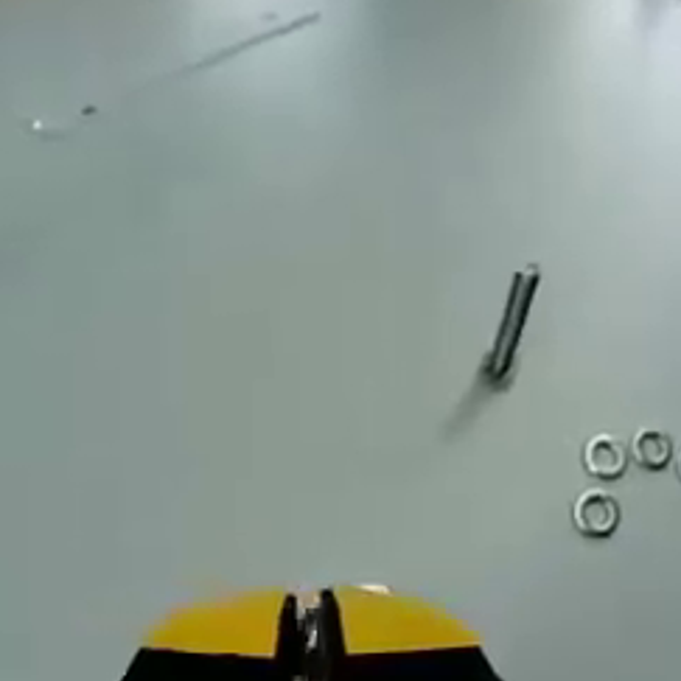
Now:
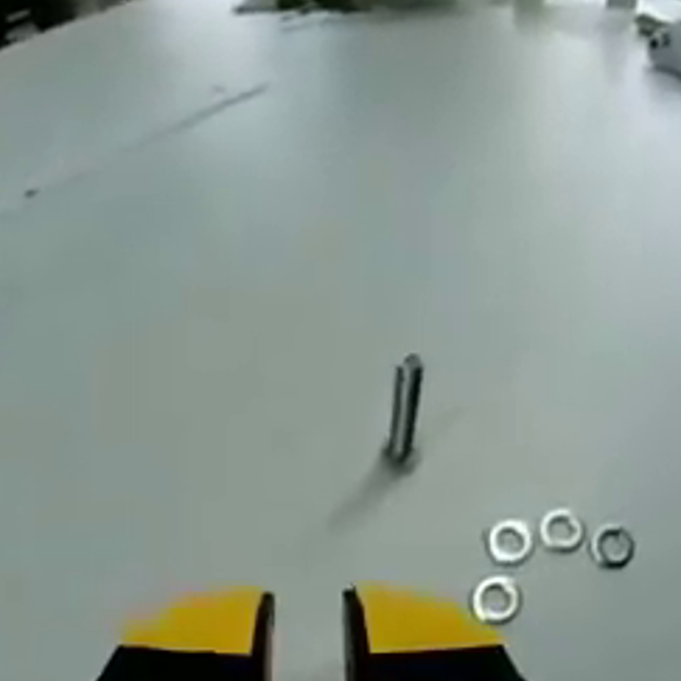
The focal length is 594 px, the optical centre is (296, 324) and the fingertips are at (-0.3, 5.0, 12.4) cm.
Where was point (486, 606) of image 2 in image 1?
[587, 518]
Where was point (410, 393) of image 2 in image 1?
[522, 302]
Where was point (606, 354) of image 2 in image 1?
[675, 287]
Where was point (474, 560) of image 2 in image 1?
[572, 473]
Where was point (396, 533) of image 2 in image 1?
[494, 448]
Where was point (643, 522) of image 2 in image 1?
out of view
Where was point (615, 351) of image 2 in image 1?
out of view
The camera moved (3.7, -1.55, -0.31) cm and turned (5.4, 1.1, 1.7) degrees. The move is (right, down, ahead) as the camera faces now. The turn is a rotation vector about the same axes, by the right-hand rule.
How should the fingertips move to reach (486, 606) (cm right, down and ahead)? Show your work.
Match in image 1: (587, 518)
Lens distortion: too large to triangulate
Estimated depth ≈ 19.3 cm
Right of the camera ≈ 7.0 cm
Down from the camera ≈ 10.4 cm
Offset = (right, down, depth) - fingertips = (7.0, 10.4, 19.3) - (-0.3, 5.0, 12.4) = (7.3, 5.4, 6.9) cm
Is that point where the fingertips would close? no
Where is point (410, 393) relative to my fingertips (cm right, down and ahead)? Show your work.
Match in image 1: (522, 302)
Lens distortion: too large to triangulate
Estimated depth ≈ 20.9 cm
Right of the camera = (x - centre x) · depth / focal length = (410 - 296) · 20.9 / 594 = 4.0 cm
Down from the camera = (y - centre y) · depth / focal length = (393 - 324) · 20.9 / 594 = 2.4 cm
Offset = (right, down, depth) - fingertips = (4.0, 2.4, 20.9) - (-0.3, 5.0, 12.4) = (4.3, -2.6, 8.5) cm
Is that point where the fingertips would close? no
